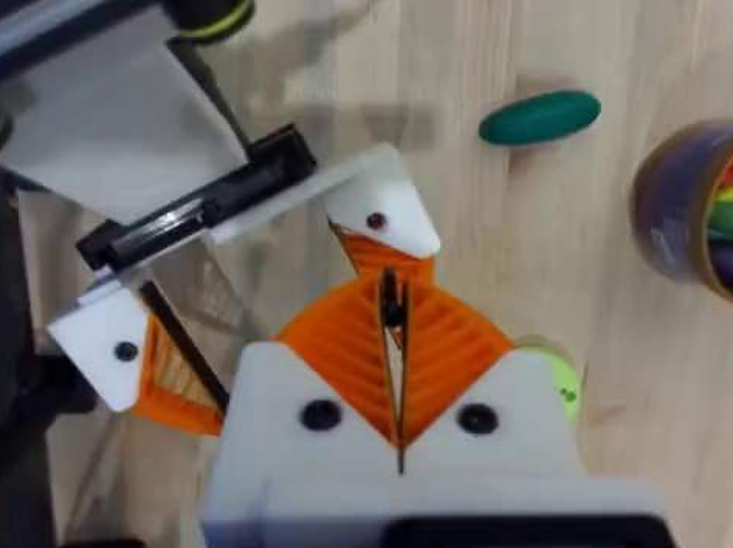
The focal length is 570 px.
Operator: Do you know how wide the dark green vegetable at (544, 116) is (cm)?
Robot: Just about 3.3 centimeters.
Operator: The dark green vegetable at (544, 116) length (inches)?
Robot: About 3.6 inches.
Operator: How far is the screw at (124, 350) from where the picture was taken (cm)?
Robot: The screw at (124, 350) sits about 25.9 centimeters away.
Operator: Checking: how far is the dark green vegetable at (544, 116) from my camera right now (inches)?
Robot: The depth is 16.3 inches.
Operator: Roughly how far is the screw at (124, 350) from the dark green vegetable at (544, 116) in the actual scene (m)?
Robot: 0.318 meters
